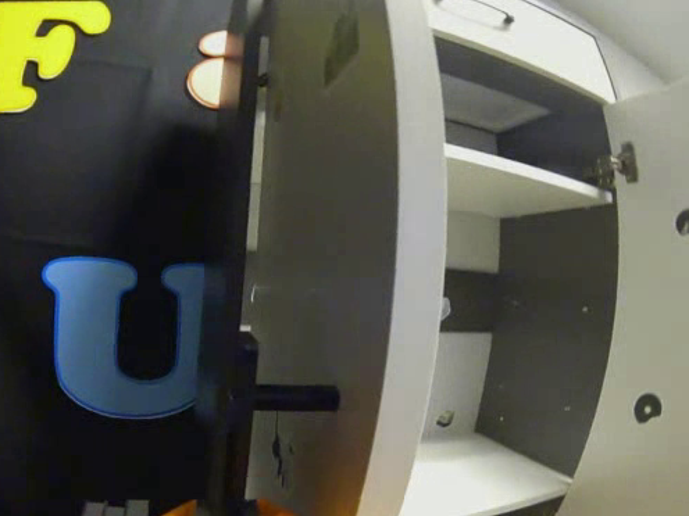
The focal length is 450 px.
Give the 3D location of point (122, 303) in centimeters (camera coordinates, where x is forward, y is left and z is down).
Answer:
(64.5, 35.3, 8.0)

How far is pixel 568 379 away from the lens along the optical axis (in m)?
0.598

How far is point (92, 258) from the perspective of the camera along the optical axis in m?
0.628

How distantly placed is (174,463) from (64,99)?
0.770 meters

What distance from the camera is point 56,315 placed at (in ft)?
1.962

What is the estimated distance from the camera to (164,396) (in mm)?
663

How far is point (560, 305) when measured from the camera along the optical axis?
0.644 metres

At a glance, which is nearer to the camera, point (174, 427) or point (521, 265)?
point (174, 427)

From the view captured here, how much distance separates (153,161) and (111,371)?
41.0 centimetres

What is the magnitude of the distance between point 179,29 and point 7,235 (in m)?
0.547

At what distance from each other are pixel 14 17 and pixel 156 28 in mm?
298

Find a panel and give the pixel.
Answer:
[345,247]

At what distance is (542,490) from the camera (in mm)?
502

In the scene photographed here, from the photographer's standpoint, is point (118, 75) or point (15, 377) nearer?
point (15, 377)

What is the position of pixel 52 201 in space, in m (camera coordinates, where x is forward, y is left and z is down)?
(0.603, 0.465, -0.116)

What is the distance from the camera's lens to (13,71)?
571 mm

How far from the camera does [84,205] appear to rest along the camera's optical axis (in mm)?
626
